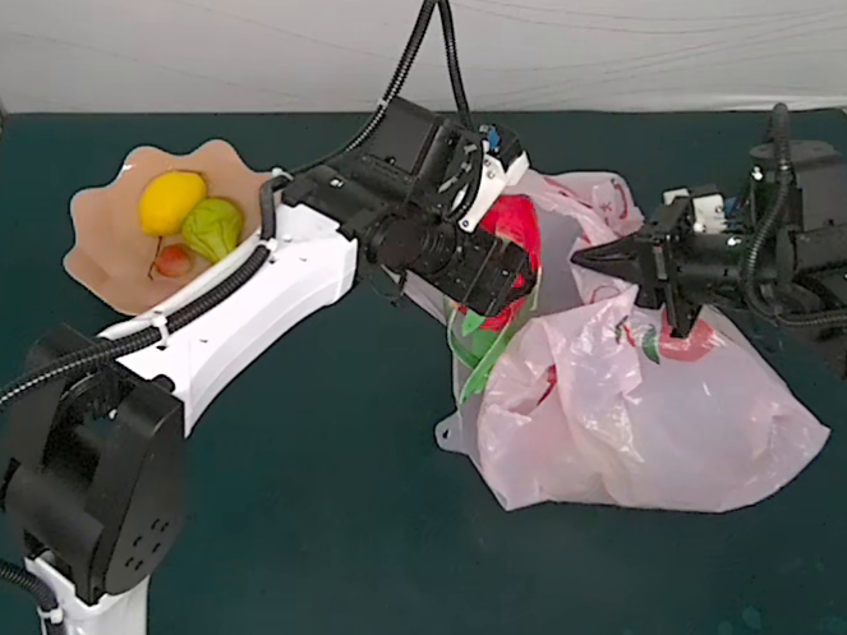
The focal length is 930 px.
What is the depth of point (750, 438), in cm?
81.5
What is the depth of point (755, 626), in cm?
83.4
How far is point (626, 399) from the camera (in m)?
0.76
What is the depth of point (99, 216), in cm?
108.8
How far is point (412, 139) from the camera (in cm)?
70.4
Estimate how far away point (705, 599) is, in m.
0.87
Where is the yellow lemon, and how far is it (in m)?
(162, 206), 1.084 m
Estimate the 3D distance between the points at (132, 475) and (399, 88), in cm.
35.4
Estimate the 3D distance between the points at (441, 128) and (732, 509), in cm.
43.4
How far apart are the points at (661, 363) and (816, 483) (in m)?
0.20
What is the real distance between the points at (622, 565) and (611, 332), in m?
0.25
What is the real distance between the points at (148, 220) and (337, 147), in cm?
43.3
